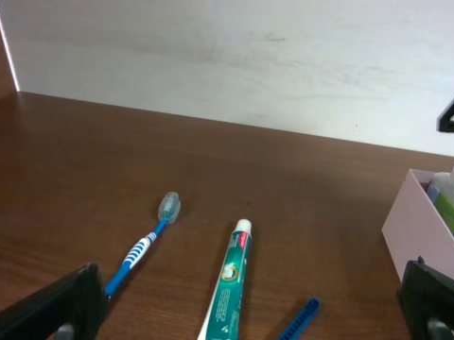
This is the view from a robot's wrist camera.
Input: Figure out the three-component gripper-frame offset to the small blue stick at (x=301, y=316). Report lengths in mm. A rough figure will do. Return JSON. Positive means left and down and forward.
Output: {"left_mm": -40, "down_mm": 156, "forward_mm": 110}
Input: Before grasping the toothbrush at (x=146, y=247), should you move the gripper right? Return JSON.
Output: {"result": false}
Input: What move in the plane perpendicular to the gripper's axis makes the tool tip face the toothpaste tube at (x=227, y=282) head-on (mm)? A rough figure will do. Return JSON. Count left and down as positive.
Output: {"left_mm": 25, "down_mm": 138}
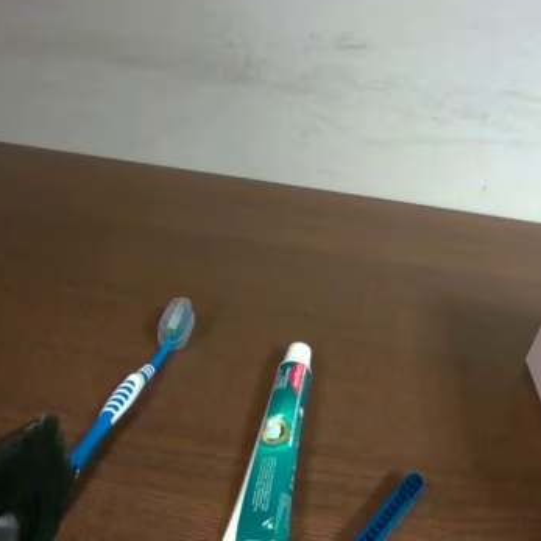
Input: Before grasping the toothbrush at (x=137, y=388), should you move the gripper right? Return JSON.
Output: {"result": false}
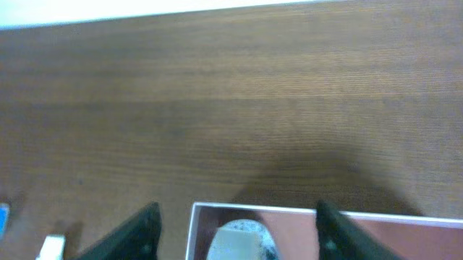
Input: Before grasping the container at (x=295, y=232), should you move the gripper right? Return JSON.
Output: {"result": true}
